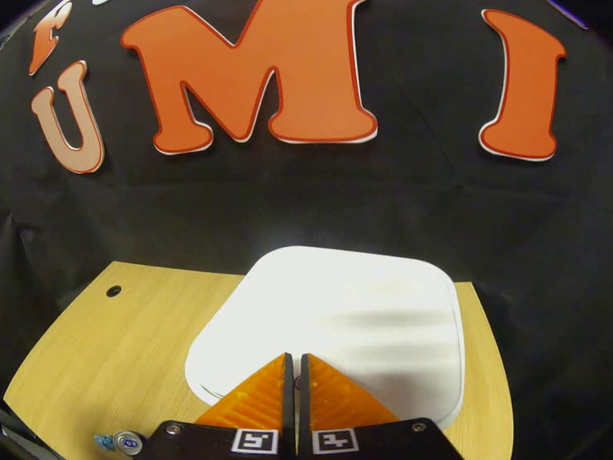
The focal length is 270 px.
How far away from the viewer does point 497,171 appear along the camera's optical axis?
0.322 metres

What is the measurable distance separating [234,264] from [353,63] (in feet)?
1.714

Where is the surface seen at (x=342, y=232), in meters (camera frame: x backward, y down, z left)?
(-0.470, 0.005, -0.063)

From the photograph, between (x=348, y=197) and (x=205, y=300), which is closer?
(x=348, y=197)

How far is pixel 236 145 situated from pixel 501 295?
26.13 inches

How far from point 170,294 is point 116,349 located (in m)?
0.219

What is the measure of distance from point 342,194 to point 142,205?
0.418 metres

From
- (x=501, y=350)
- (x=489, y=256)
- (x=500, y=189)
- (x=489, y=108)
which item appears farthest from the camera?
(x=501, y=350)

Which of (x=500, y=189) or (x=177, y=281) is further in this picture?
(x=177, y=281)

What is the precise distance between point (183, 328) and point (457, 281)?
61.2cm

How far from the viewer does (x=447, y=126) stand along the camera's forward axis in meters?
0.295

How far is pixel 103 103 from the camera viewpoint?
0.310 metres

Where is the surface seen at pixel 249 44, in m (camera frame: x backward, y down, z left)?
(-0.246, -0.259, 0.064)

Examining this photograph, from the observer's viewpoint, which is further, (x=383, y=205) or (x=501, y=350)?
(x=501, y=350)

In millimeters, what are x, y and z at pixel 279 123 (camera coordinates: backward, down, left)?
(-330, -161, 35)

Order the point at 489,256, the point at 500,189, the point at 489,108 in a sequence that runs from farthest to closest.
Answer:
the point at 489,256
the point at 500,189
the point at 489,108

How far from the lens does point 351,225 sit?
45.5cm

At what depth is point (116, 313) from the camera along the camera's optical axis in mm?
522

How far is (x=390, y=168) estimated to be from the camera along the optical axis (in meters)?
0.360

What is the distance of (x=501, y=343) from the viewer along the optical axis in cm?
50.4

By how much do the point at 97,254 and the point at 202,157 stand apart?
2.048 feet

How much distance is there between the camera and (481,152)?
1.009 ft

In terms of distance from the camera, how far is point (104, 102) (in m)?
0.309
